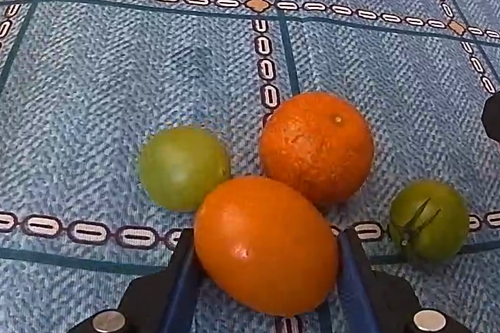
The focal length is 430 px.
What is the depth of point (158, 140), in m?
0.13
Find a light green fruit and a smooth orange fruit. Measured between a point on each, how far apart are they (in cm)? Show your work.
Light green fruit: pixel (184, 166), depth ≈ 12.3 cm
Smooth orange fruit: pixel (266, 244), depth ≈ 10.5 cm
Gap across the image ≈ 3.0 cm
Depth gap = 12.3 − 10.5 = 1.8 cm
Straight-line distance = √(gap across the image² + depth gap²) = √(3.0² + 1.8²) = 3.5 cm
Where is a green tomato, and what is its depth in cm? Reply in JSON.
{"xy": [429, 220], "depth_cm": 12.8}
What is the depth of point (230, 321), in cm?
12.0
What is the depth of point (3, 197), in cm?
12.5
